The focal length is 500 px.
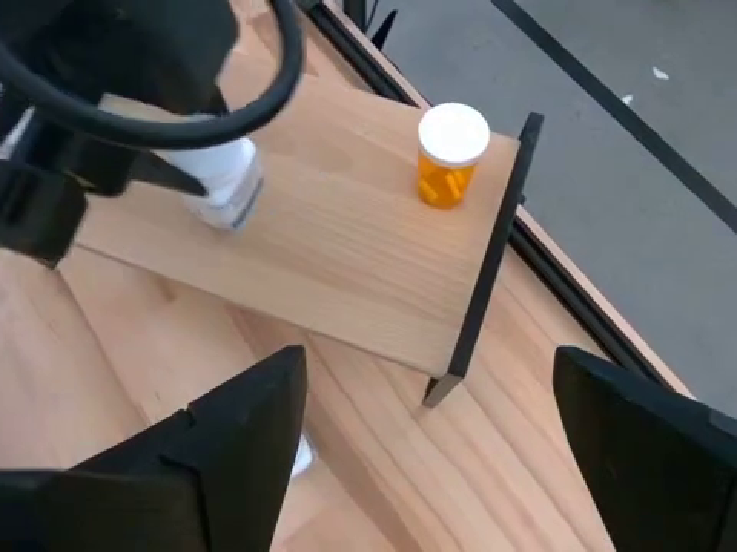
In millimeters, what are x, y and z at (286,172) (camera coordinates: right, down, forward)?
(-61, -78, 376)

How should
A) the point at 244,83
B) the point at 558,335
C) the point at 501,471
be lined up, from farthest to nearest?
the point at 558,335
the point at 501,471
the point at 244,83

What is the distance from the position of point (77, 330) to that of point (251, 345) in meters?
0.167

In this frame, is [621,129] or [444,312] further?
[621,129]

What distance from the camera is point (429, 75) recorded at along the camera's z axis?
1.653m

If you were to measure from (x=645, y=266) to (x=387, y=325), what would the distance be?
1344 mm

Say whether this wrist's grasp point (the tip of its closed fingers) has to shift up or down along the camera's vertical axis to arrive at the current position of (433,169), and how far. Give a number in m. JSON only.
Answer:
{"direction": "up", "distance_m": 0.088}

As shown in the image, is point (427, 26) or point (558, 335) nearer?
point (558, 335)

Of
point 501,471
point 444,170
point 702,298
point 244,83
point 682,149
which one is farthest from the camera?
point 682,149

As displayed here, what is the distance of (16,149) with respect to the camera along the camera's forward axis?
8.13 inches

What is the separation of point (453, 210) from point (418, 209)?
0.026m

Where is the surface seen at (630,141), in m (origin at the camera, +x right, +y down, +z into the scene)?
(0.845, -0.433, 1.565)

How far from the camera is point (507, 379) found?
0.467 meters

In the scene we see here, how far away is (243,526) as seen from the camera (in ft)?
0.239

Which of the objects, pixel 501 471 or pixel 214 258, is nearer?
pixel 214 258

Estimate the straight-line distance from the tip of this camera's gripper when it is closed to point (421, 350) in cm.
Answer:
22.2

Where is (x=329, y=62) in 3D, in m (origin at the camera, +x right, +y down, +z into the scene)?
(-0.046, -0.256, 0.597)

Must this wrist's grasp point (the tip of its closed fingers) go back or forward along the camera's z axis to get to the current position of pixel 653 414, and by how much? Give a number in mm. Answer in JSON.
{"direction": "back", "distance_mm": 38}

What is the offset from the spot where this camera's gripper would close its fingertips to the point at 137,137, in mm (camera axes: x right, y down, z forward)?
(-83, -60, 39)

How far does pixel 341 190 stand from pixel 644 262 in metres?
1.333

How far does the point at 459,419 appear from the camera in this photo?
1.490ft

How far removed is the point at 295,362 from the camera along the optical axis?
0.317 feet

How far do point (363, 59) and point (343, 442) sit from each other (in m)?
0.428

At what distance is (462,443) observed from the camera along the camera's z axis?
446 millimetres

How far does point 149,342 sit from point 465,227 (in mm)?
319

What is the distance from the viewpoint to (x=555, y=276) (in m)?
0.489

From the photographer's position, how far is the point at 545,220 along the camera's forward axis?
1464mm
